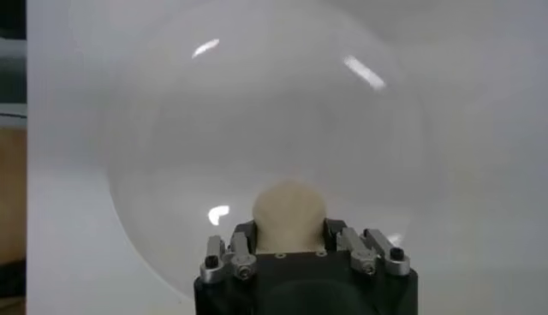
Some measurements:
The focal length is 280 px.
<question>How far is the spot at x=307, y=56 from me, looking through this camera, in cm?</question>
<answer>29.1 cm</answer>
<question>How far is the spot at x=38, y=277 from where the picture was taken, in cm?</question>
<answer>25.8 cm</answer>
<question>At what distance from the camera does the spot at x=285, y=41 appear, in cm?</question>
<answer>28.7 cm</answer>
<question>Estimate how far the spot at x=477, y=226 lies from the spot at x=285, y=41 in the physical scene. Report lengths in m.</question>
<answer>0.295 m</answer>
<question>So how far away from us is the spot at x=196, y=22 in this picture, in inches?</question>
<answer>10.9 in</answer>
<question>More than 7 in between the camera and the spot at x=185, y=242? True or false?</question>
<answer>true</answer>
